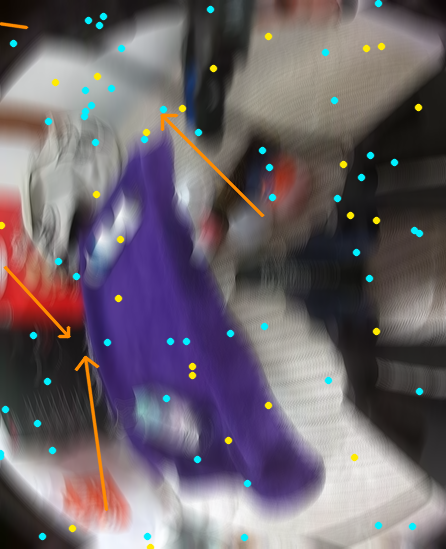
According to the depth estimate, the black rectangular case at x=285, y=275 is 0.121 m from the camera.
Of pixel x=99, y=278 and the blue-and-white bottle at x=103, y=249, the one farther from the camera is pixel x=99, y=278.
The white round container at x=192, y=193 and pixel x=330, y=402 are 0.171 m apart.
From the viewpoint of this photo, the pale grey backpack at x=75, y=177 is 0.228 m away.
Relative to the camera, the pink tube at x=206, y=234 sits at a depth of 0.153 m.
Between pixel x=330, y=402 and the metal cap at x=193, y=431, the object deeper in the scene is the metal cap at x=193, y=431.
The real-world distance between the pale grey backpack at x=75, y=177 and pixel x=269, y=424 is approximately 0.388 m.
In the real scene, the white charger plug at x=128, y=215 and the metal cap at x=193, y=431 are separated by 0.220 m, point to point.
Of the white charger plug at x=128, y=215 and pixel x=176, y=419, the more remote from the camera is the white charger plug at x=128, y=215.
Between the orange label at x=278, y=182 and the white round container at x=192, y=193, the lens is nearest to the orange label.
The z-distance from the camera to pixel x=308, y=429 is 0.112 m.
